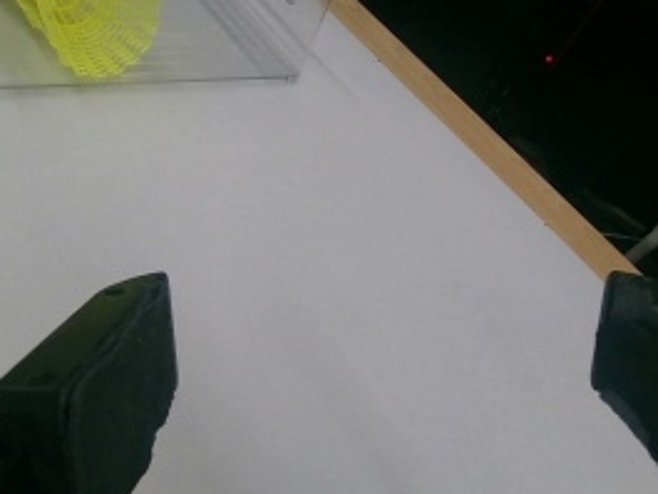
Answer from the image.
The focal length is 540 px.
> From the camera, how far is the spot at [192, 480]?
7.4 inches, roughly.
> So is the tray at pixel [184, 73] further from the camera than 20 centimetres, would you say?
yes
